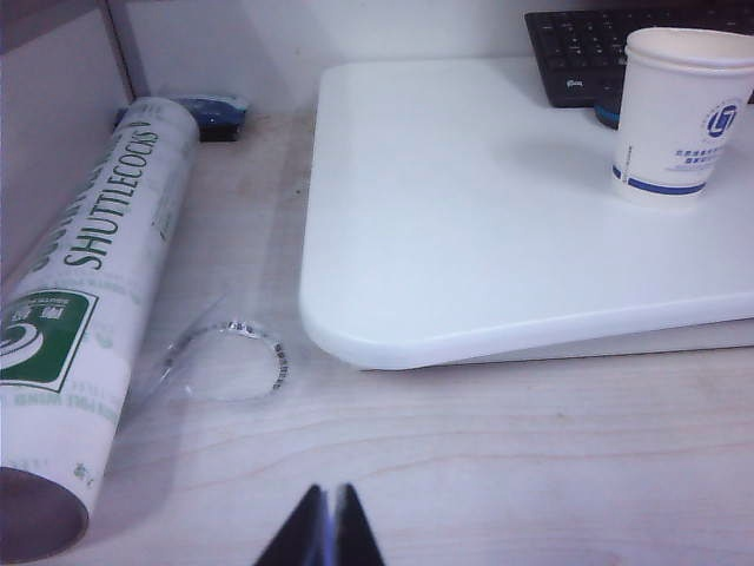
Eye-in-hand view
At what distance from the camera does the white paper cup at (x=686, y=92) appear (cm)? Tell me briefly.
The depth is 27.9 cm.

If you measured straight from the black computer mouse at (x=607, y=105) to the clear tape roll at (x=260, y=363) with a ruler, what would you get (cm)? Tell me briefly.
34.2 cm

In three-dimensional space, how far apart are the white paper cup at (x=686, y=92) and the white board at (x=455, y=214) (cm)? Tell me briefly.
It's about 13.5 cm.

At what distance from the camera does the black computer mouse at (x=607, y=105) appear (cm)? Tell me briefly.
Estimated at 43.7 cm.

